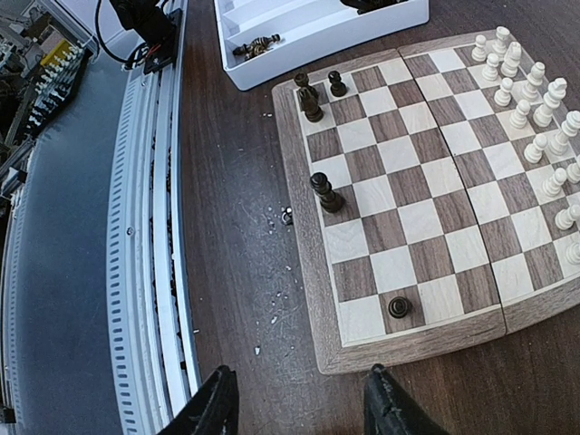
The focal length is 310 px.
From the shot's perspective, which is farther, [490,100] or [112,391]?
[112,391]

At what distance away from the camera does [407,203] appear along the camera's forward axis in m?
0.229

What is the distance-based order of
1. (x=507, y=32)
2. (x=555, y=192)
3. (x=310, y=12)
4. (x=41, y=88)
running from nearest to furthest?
1. (x=555, y=192)
2. (x=507, y=32)
3. (x=310, y=12)
4. (x=41, y=88)

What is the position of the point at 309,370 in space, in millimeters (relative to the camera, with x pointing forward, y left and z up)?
(234, -12, -129)

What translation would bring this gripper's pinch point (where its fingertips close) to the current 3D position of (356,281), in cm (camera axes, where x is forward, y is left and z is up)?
(13.1, -4.5, 0.5)

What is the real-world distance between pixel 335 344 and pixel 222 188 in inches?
7.86

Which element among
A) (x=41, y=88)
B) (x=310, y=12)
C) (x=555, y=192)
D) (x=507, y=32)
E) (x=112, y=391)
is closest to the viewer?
(x=555, y=192)

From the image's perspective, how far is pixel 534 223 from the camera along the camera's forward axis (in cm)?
18.8

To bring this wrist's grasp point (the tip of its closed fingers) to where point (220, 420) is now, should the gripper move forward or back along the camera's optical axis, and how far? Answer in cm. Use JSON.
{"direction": "back", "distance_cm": 1.9}

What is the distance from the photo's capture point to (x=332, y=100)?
0.935 ft

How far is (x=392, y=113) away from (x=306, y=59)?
0.147 m

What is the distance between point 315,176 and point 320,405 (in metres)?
0.184

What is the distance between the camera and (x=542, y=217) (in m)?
0.187

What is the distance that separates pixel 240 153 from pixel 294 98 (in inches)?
3.35

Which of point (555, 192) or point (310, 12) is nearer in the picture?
point (555, 192)

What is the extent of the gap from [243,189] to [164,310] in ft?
0.508

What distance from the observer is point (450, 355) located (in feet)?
0.662

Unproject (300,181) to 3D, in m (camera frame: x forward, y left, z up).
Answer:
(0.267, -0.005, 0.029)

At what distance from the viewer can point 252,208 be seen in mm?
303

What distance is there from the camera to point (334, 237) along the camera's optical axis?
24.0cm

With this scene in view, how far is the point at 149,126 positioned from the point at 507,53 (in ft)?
1.514

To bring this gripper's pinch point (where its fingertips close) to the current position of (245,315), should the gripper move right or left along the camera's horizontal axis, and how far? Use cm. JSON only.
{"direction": "left", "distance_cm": 4.7}

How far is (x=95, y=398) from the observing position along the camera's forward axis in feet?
0.942

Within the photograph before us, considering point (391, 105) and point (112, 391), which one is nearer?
point (391, 105)

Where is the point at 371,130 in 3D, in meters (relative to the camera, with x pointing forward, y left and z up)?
(0.260, -0.068, 0.075)

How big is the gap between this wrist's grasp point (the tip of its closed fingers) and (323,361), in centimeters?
13.1

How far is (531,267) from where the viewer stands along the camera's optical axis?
0.588 ft
